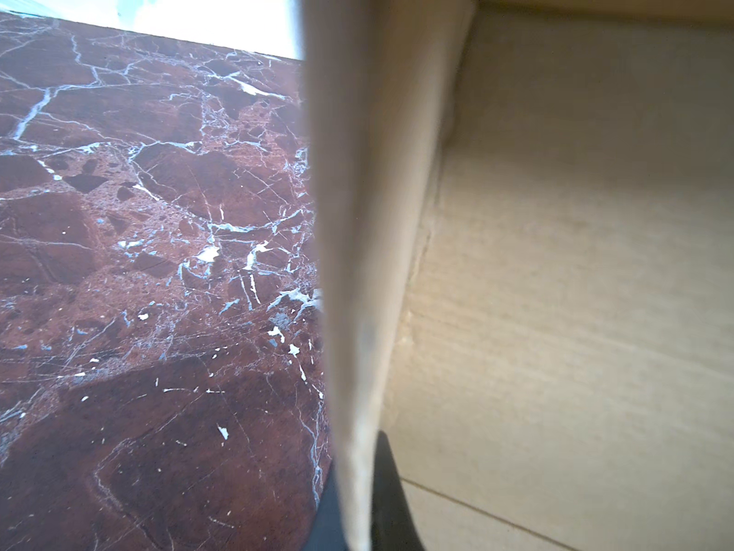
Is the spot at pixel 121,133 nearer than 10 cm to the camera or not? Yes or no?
no
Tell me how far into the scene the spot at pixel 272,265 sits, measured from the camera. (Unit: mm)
roughly 333 mm
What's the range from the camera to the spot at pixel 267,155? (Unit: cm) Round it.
roughly 41 cm
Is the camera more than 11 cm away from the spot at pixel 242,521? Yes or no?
yes
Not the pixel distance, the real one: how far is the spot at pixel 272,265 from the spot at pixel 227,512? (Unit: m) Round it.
roughly 0.20 m
